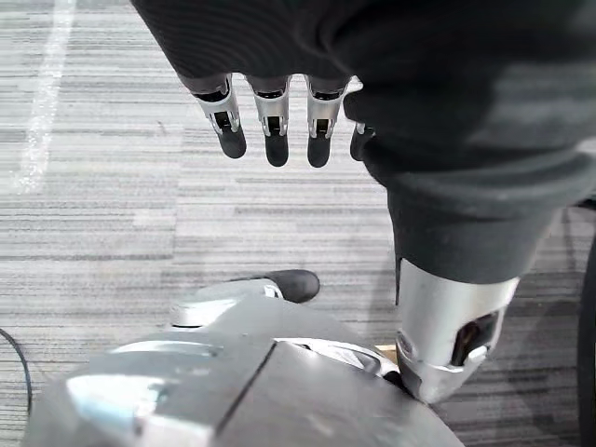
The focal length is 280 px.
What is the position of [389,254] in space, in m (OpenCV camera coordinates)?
(0.174, 0.047, 0.585)

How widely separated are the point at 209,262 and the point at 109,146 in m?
0.340

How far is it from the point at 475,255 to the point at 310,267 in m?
0.515

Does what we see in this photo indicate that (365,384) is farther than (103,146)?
No

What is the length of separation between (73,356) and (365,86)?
0.696 m

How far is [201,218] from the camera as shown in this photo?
58.6cm

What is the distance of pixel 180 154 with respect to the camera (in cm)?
61.4

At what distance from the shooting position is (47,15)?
2.251ft

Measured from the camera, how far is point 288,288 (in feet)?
1.774

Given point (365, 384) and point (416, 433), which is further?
point (365, 384)

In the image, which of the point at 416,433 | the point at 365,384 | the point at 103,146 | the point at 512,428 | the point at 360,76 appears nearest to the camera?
the point at 360,76

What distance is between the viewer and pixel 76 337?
532 mm

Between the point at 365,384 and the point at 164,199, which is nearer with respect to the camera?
the point at 365,384

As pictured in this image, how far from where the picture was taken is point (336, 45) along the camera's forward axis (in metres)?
0.060

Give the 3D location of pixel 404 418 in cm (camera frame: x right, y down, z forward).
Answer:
(3.2, 6.0, 9.1)

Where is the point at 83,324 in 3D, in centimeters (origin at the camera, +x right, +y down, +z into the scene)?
(-42.4, 17.6, 53.7)

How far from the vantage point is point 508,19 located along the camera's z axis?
3.9cm

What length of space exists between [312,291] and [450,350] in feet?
1.561

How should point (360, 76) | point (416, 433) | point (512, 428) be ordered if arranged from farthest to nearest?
point (512, 428), point (416, 433), point (360, 76)

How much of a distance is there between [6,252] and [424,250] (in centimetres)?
80.1

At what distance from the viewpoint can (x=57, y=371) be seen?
0.519 m

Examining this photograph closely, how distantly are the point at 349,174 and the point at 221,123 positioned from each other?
1.599ft

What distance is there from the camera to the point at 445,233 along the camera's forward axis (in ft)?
0.206
